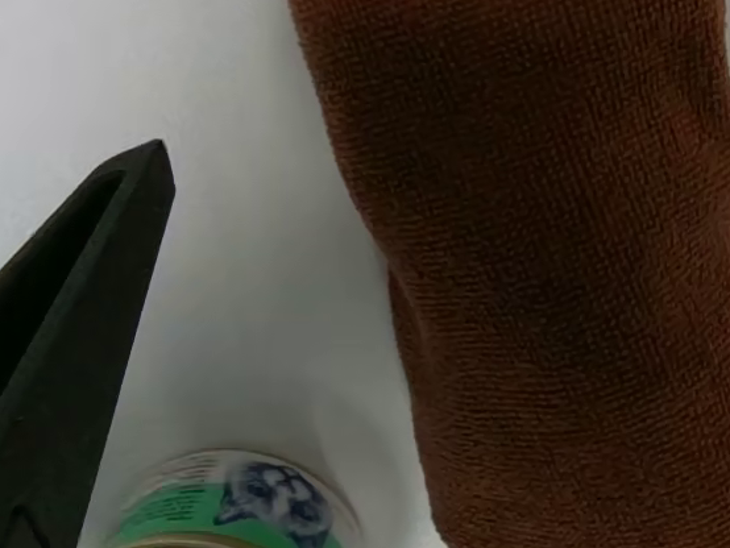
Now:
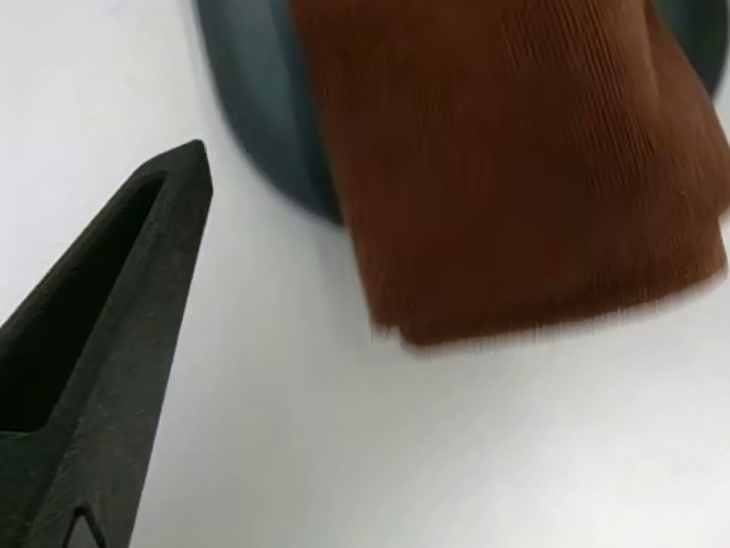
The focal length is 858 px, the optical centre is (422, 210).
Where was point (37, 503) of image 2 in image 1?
on the gripper
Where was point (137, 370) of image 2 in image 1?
on the gripper
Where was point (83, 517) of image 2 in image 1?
on the gripper
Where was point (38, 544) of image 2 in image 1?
on the gripper
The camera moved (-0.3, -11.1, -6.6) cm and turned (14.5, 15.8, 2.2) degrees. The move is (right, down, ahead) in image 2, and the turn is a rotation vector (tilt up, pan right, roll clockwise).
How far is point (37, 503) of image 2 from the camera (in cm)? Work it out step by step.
In image 1: it moves with the camera, so can't triangulate
Estimated depth ≈ 6.7 cm
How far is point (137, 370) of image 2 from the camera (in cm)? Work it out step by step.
In image 1: it moves with the camera, so can't triangulate
Estimated depth ≈ 9.1 cm
